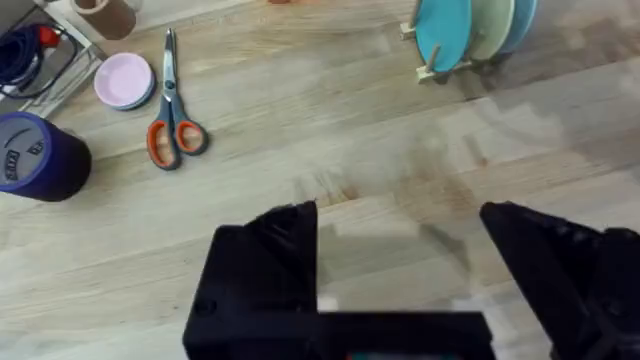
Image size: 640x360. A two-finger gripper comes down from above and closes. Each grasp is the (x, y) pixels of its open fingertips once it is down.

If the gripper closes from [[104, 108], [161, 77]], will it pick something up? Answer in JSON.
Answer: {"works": true}

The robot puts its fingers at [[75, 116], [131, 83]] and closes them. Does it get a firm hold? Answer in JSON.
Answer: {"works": false, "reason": "finger_hits_object"}

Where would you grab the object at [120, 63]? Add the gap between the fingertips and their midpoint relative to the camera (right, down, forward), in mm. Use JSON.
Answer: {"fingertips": [[106, 108], [151, 61]], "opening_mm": 90, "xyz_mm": [-264, -139, 510]}

